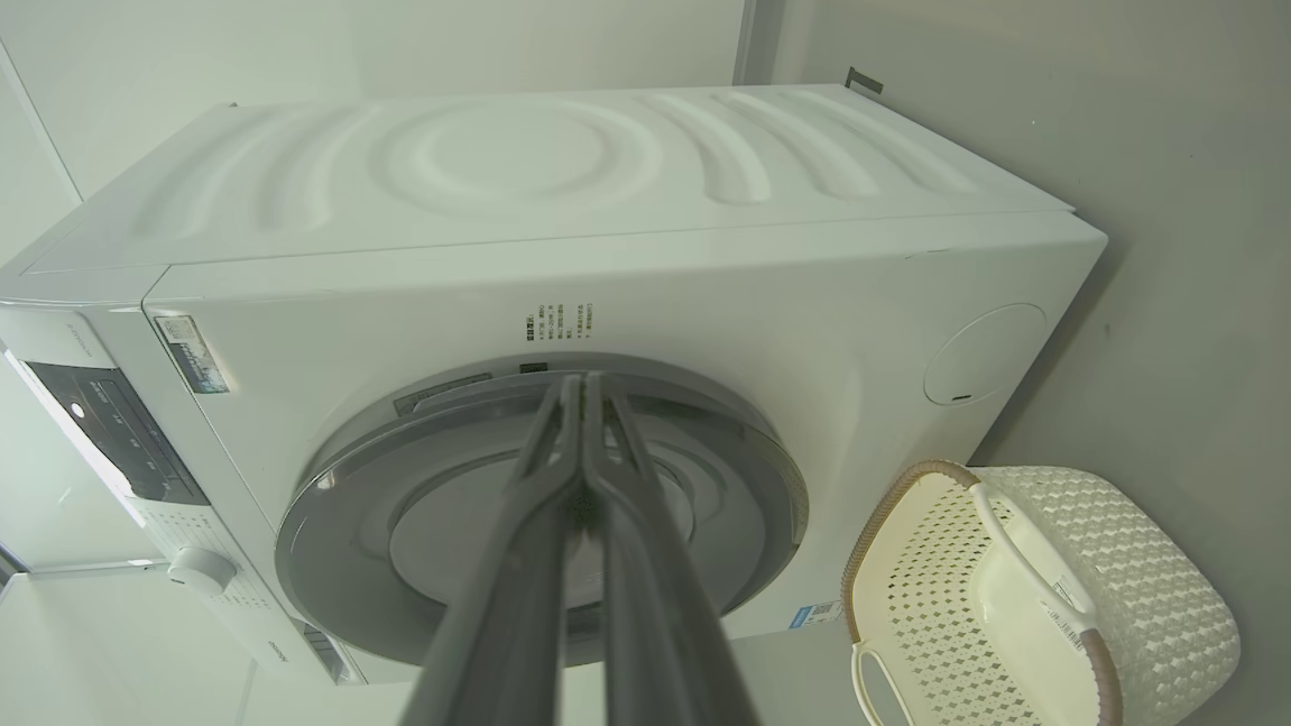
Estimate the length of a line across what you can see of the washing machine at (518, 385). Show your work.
Physical size ≈ 76.1 cm
Opposite edges: (44, 404), (1027, 366)
Size in the image = √((1027 - 44)² + (404 - 366)²) = 984 px
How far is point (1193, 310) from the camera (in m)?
0.381
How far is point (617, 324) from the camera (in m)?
0.389
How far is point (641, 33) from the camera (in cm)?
83.6
